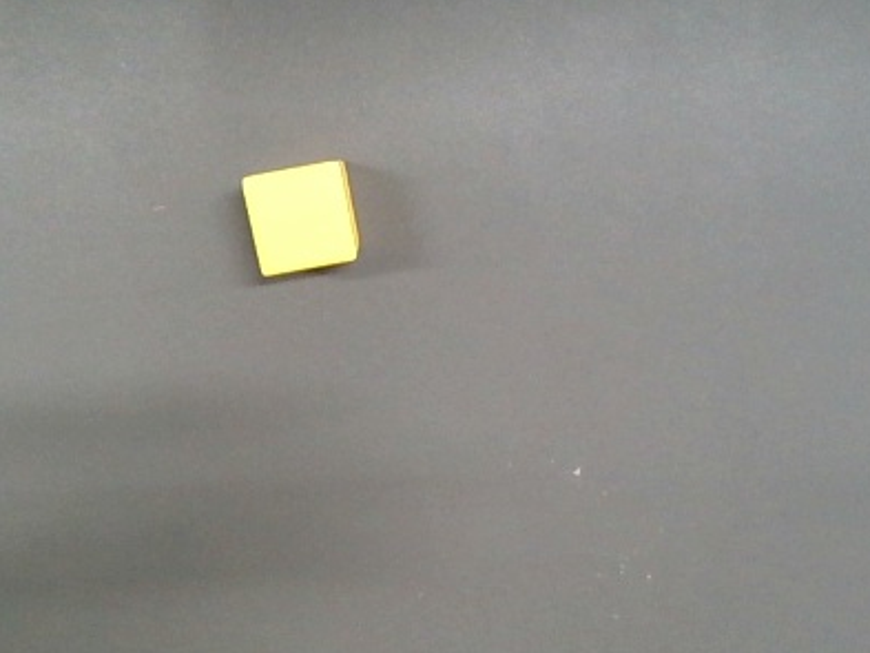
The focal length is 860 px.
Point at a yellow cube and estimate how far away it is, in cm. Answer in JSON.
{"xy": [299, 209], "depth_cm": 42.7}
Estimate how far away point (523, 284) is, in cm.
48.7
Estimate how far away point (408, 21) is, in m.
0.45
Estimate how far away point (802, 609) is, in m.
0.55
